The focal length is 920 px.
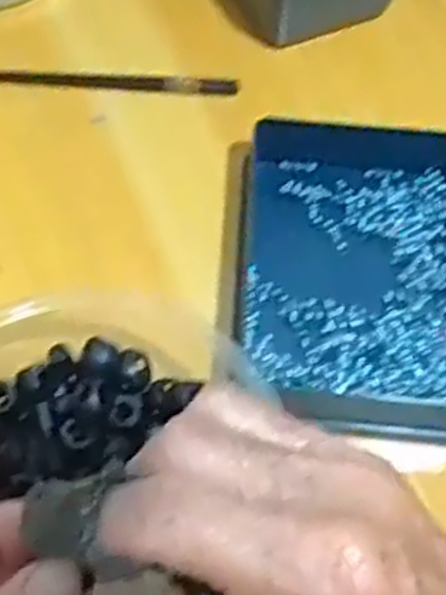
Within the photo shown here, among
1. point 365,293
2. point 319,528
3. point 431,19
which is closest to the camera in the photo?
point 319,528

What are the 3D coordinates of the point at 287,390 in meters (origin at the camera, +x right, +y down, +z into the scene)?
(0.027, 0.040, 0.395)

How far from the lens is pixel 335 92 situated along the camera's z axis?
0.50 m

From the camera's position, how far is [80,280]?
0.43 meters

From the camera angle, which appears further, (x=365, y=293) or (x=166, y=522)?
(x=365, y=293)

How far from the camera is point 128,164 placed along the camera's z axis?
46.9 centimetres

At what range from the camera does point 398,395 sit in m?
0.39

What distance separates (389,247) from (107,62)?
0.18 meters

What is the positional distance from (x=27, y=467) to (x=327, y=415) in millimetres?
127

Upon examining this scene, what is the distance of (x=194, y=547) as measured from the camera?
209 mm

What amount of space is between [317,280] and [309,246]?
0.063 ft

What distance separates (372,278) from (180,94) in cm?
14.5

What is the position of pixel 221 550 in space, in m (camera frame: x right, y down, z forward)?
(0.000, 0.058, 0.208)

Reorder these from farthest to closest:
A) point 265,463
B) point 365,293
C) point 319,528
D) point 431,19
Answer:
point 431,19 → point 365,293 → point 265,463 → point 319,528

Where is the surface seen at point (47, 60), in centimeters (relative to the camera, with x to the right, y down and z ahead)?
(-9.5, -12.7, 50.2)

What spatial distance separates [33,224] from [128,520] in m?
0.26

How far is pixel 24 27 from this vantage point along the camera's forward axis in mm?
514

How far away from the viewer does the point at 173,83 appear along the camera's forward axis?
0.49m

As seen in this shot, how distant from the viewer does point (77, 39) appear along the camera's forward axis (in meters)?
0.51

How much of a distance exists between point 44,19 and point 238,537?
0.39 meters

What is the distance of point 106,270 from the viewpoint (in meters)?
0.43

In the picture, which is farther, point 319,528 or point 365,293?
point 365,293
